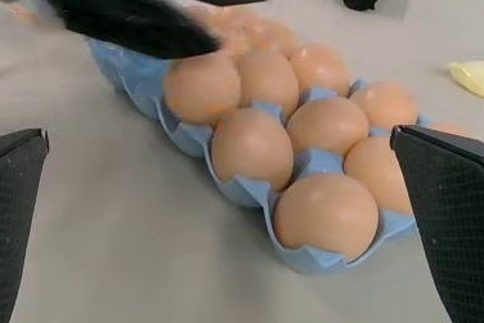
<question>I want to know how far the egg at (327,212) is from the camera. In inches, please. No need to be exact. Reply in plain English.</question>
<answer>The z-distance from the camera to the egg at (327,212) is 9 inches.</answer>
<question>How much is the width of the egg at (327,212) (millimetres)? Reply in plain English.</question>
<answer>The estimated width of the egg at (327,212) is 45 millimetres.</answer>
